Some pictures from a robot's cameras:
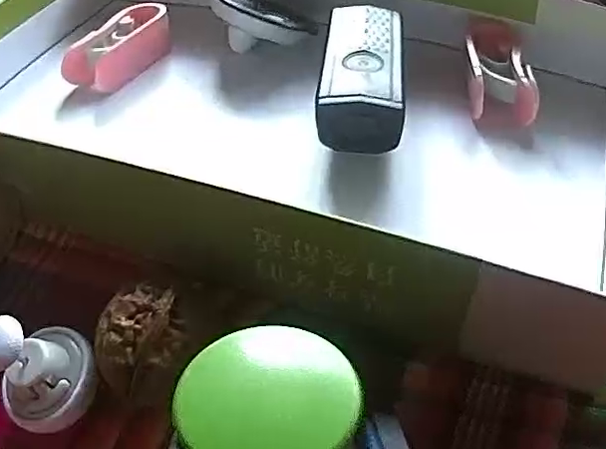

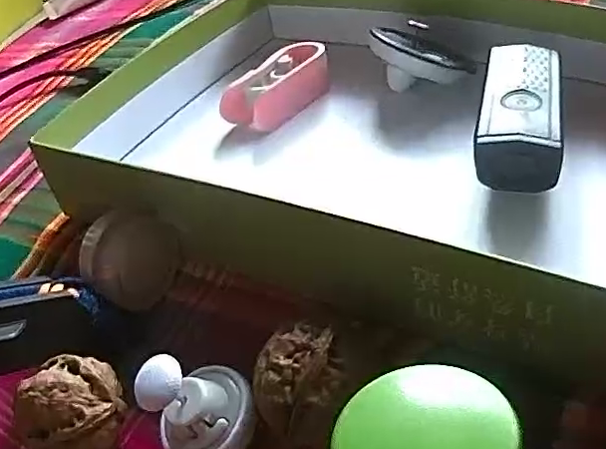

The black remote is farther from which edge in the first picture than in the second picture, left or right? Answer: right
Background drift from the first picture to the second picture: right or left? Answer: right
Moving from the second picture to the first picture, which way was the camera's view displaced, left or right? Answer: right
